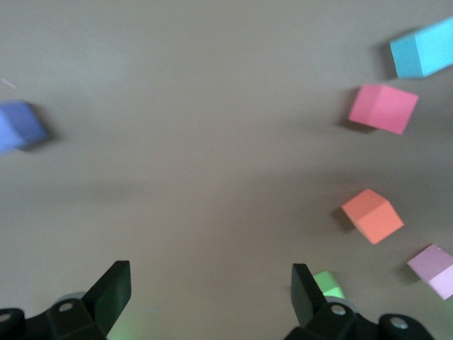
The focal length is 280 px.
If the centre marker had to be moved to sit on the purple block located at (433, 265), should the marker go left or right?
right
Which direction, right or left, would the green block located at (326, 281) need to go to end up on the other side of the light blue block located at (422, 52) as seen by the camera?
right
For a narrow frame that holds only half the photo, right or left, which half should go in so the orange block located at (370, 212) is included?
right
Copying the photo's arrangement of the green block located at (326, 281) and the light blue block located at (422, 52) onto a shelf, which side would the green block located at (326, 281) occupy, left or right?
left
